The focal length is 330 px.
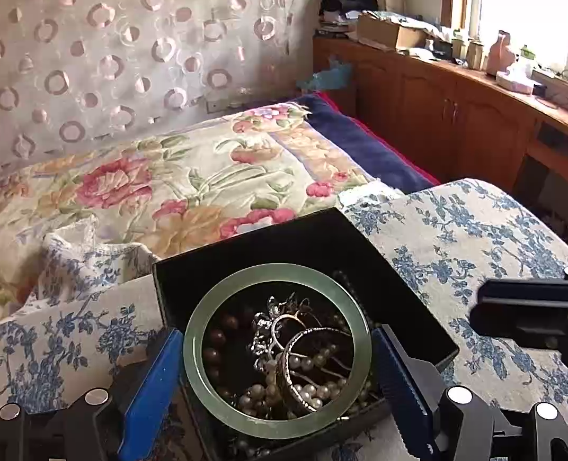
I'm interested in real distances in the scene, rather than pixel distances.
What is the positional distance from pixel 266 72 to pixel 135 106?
2.725 feet

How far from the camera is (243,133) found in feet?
3.745

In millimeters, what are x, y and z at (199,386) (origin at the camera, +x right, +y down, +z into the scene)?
(-31, 56, 105)

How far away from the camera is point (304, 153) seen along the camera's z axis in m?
1.015

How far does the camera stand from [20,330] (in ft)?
0.660

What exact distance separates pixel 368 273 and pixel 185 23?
1.898 metres

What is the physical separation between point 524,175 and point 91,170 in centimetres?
166.6

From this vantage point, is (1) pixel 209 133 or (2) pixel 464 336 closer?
(2) pixel 464 336

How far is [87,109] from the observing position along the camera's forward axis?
1534 millimetres

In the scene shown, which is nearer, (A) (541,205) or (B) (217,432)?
(B) (217,432)

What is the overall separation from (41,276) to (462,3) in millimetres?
2220

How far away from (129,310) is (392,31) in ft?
5.537

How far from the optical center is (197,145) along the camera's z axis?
1088 millimetres

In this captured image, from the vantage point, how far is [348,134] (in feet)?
3.670

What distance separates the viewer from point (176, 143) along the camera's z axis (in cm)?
110.0

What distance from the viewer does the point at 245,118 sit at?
1.238 meters

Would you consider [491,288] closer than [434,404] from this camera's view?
No

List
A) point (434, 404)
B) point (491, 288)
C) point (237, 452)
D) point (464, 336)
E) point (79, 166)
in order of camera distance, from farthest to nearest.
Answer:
point (79, 166) > point (464, 336) > point (237, 452) > point (491, 288) > point (434, 404)

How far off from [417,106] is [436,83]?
16.9 cm

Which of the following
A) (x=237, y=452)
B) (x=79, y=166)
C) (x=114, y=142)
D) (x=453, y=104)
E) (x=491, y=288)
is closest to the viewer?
(x=491, y=288)

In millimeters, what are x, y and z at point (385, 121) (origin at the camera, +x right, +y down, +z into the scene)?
(551, -595, 1642)

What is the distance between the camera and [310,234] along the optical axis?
0.722 feet

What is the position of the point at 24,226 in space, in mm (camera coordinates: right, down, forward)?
(-781, -25, 756)
